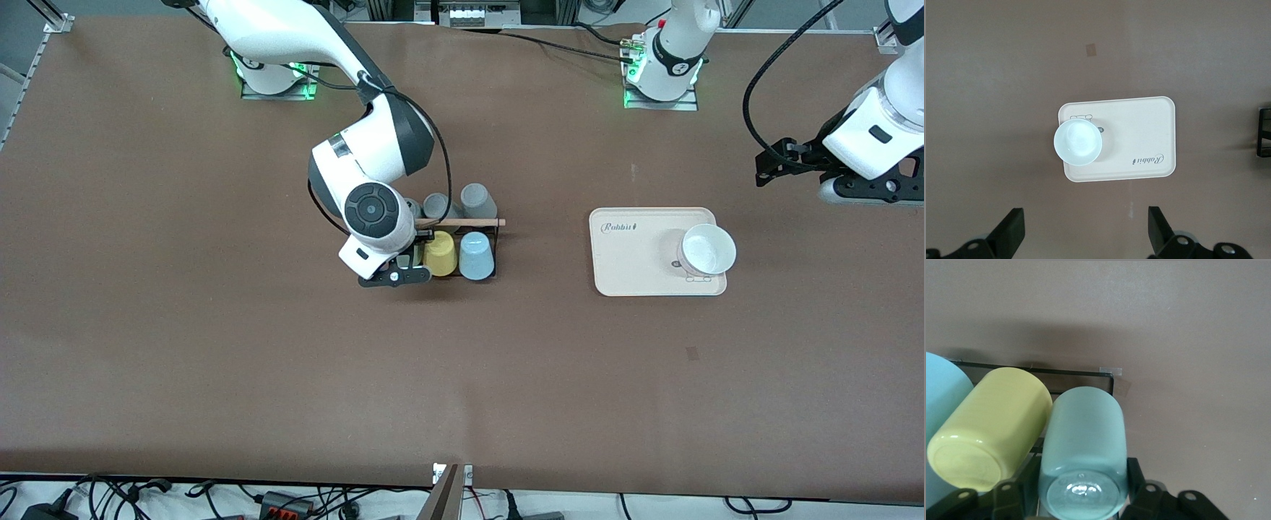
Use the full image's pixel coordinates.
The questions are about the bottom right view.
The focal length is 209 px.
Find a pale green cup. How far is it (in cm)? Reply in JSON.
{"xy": [1083, 451], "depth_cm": 12.8}
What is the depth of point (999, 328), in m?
0.260
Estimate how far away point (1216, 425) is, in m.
0.317
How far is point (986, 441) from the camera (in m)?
0.129
